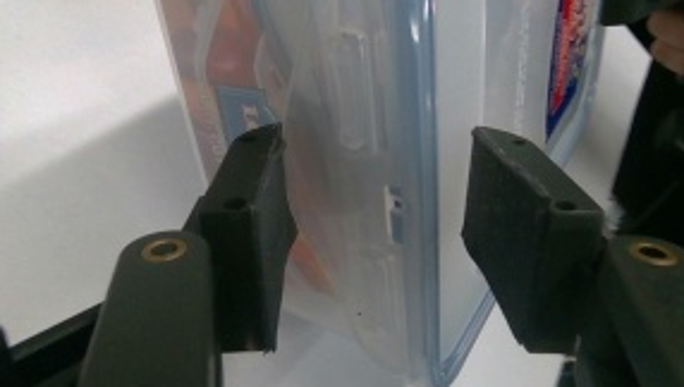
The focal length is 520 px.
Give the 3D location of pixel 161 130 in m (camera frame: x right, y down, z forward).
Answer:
(-0.057, -0.020, 0.163)

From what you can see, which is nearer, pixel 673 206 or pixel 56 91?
pixel 56 91

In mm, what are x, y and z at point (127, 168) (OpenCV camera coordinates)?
(-62, -7, 151)

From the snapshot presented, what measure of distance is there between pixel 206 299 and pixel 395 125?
5.1 centimetres

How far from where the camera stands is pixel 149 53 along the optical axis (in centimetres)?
17.2

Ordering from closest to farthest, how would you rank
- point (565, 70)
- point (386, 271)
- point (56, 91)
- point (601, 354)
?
point (601, 354)
point (386, 271)
point (56, 91)
point (565, 70)

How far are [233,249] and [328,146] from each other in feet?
0.136

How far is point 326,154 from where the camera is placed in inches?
4.71

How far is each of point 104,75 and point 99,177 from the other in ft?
0.117

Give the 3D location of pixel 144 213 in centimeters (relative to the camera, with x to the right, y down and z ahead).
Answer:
(-5.6, 0.6, 14.9)

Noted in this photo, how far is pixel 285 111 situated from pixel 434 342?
0.230 ft

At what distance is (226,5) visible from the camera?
4.68 inches

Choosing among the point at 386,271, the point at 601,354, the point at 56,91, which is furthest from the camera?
the point at 56,91

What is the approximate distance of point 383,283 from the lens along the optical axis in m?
0.128

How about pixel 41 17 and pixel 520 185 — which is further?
pixel 41 17

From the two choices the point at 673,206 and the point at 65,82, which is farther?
the point at 673,206

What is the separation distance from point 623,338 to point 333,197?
7.2 centimetres

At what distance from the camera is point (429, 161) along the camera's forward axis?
0.104 metres

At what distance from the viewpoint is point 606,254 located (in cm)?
7.8

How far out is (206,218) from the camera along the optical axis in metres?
0.083

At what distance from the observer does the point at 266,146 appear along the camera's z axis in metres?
0.106

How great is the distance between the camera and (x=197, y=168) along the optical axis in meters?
0.165
